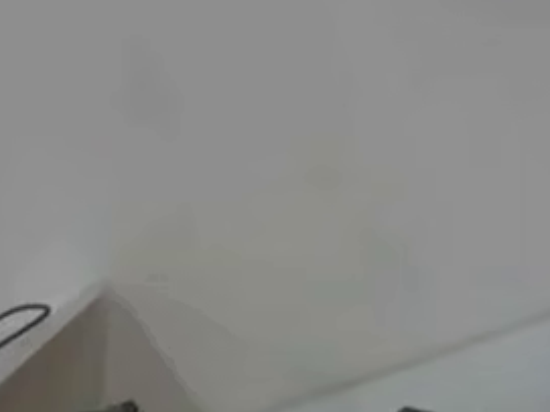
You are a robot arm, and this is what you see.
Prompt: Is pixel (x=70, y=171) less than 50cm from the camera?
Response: Nope

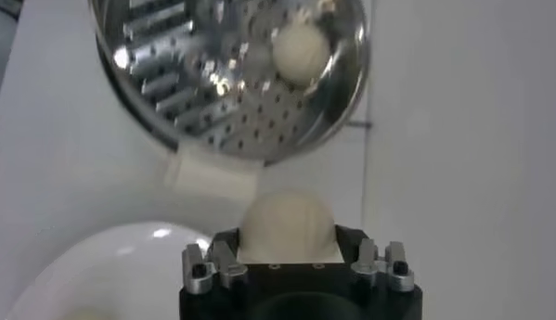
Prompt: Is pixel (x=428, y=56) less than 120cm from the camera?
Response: Yep

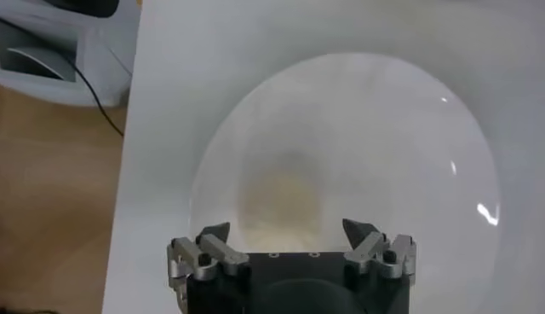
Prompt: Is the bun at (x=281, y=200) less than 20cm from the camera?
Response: Nope

